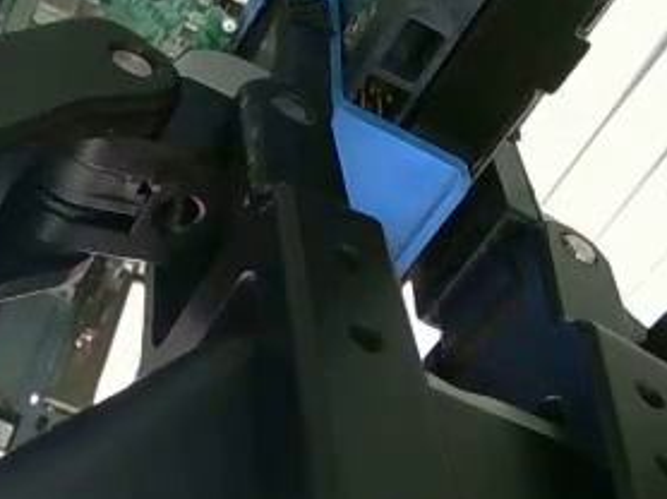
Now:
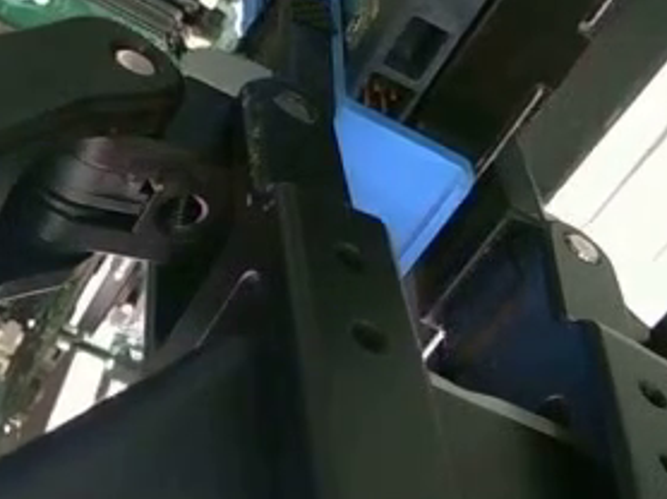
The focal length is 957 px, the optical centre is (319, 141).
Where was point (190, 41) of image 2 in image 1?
out of view
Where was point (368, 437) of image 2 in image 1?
on the gripper
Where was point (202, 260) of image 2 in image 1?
on the gripper
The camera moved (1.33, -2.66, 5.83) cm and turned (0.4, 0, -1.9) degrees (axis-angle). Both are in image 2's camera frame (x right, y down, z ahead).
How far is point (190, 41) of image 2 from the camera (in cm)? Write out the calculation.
In image 1: out of view, so can't triangulate
Depth ≈ 37.4 cm
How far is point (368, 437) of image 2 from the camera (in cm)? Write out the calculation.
In image 1: it moves with the camera, so can't triangulate
Depth ≈ 7.0 cm
